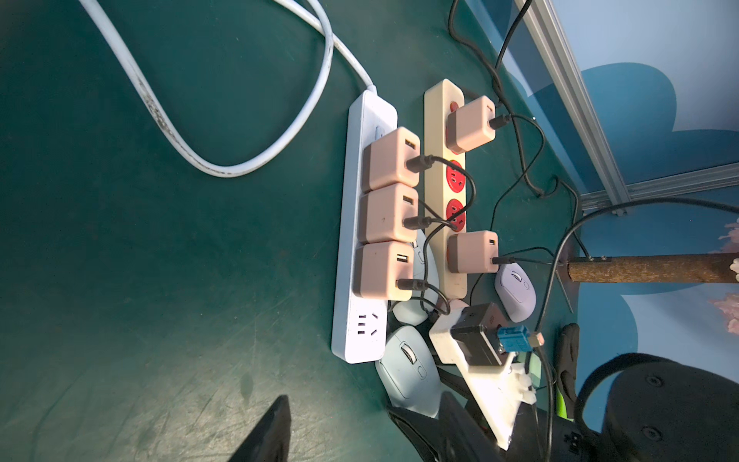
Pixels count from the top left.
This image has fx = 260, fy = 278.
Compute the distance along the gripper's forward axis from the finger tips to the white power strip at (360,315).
The white power strip at (360,315): 11 cm.

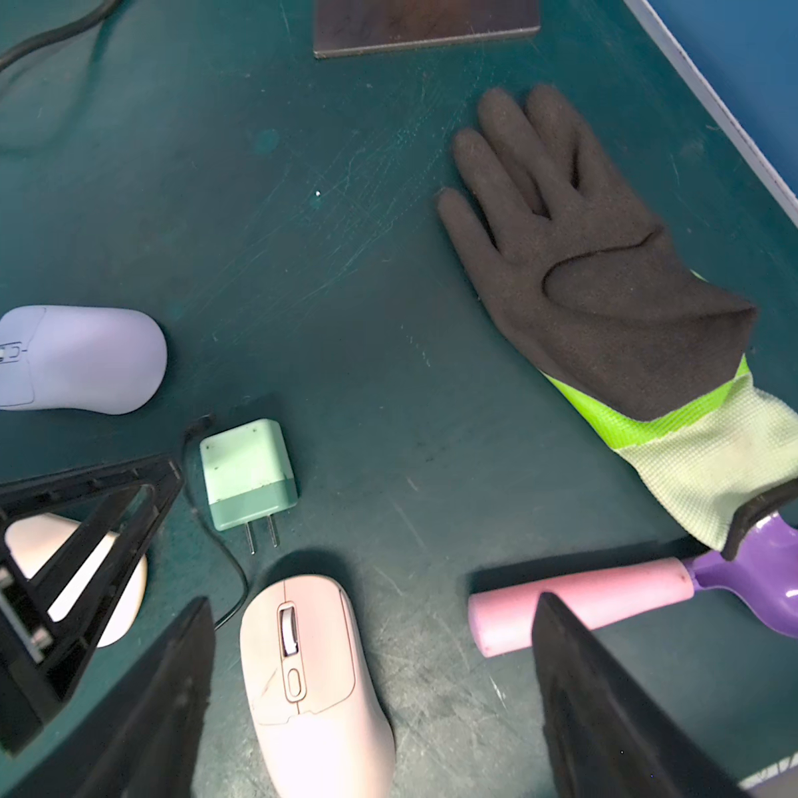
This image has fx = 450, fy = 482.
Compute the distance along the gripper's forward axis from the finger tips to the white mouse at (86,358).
The white mouse at (86,358): 17 cm.

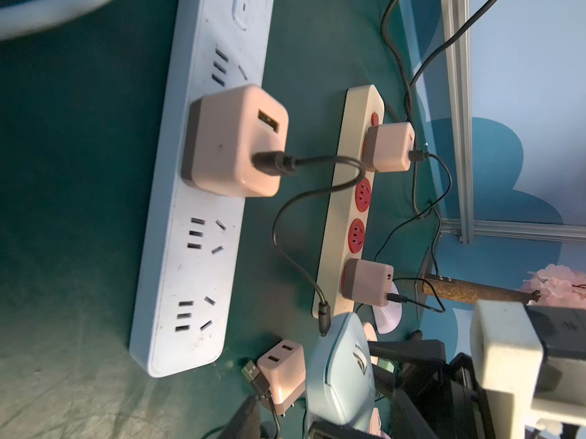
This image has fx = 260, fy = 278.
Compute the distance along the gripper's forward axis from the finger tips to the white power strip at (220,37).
The white power strip at (220,37): 11 cm.

